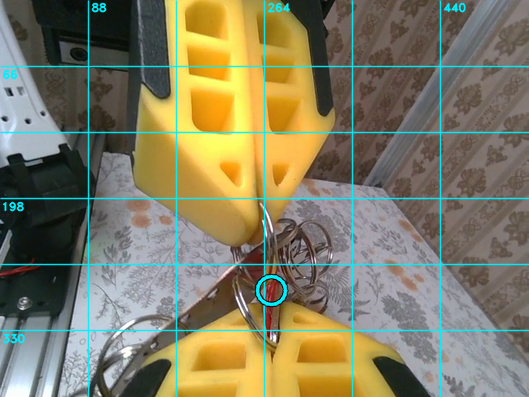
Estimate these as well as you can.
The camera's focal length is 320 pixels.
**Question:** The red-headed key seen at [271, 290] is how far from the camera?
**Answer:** approximately 0.080 metres

